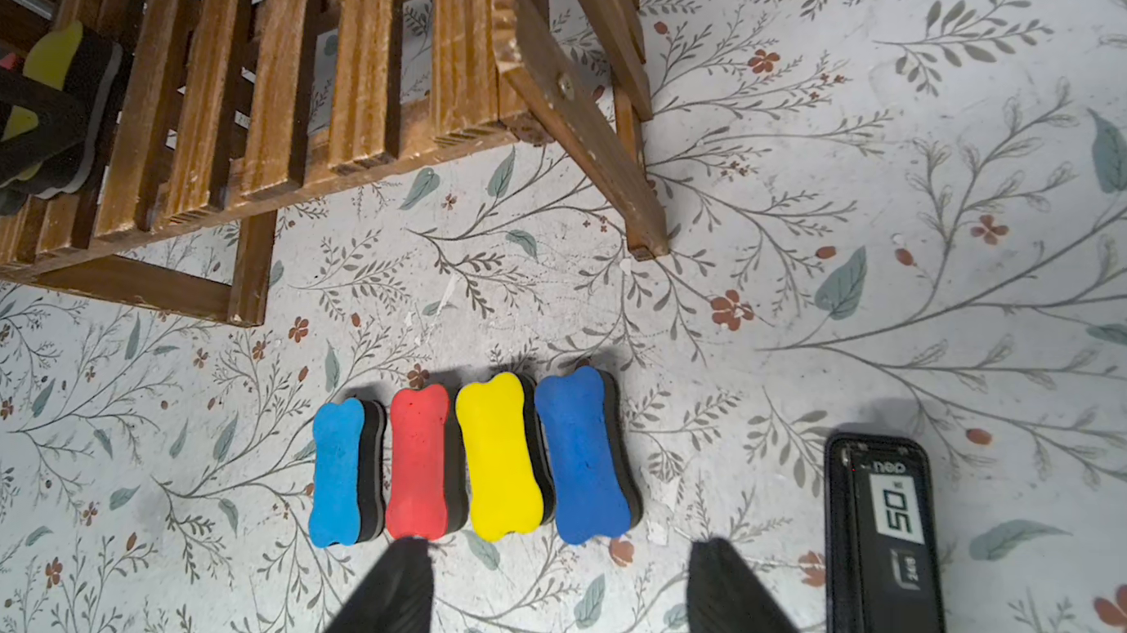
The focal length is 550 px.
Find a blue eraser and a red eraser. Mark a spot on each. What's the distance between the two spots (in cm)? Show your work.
Blue eraser: at (574, 399), depth ≈ 26.3 cm
Red eraser: at (427, 501), depth ≈ 27.8 cm
Gap across the image ≈ 9.1 cm
Depth gap = 27.8 − 26.3 = 1.5 cm
Distance = √(gap across the image² + depth gap²) = √(9.1² + 1.5²) = 9.2 cm
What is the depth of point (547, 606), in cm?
26.1
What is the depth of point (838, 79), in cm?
28.0
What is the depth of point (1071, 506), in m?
0.202
